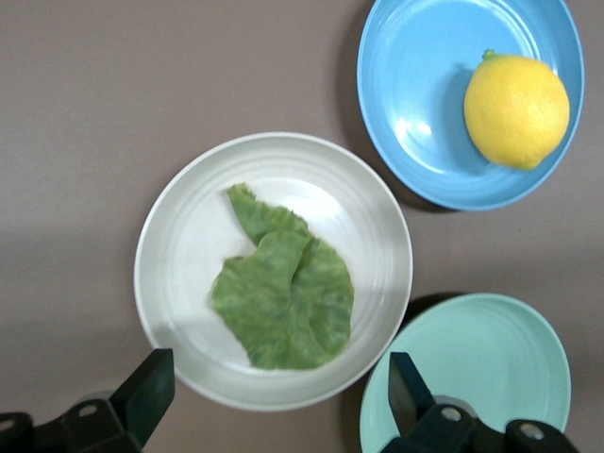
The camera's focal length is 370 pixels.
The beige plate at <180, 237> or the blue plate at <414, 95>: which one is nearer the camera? beige plate
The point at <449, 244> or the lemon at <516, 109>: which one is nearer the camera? lemon at <516, 109>
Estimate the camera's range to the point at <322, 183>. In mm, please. 269
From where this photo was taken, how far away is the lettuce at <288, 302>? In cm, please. 26.9
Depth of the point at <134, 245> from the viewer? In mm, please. 258
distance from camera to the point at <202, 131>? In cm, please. 26.0
